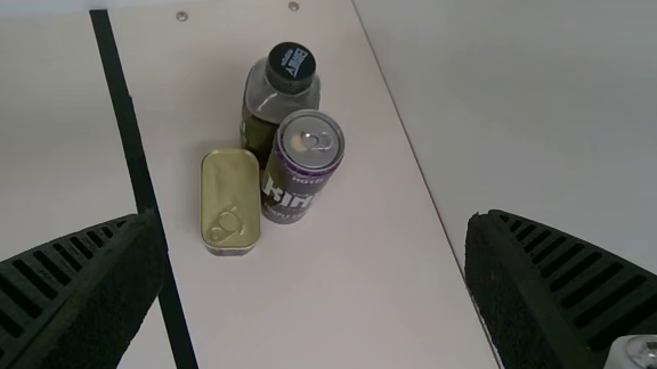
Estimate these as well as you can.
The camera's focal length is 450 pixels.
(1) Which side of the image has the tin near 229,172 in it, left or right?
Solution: left
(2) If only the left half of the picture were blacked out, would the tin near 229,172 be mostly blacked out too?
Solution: yes
